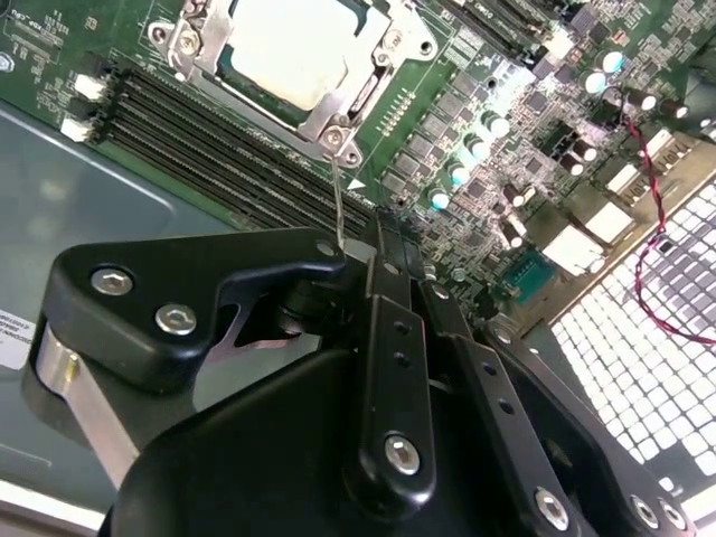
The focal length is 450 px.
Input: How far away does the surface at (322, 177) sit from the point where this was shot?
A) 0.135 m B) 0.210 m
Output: B
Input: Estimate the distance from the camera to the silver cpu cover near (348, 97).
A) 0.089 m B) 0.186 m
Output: B
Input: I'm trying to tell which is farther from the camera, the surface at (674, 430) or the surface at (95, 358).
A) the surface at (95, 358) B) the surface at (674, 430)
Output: B
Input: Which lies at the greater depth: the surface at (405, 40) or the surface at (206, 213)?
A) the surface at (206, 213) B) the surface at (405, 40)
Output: A
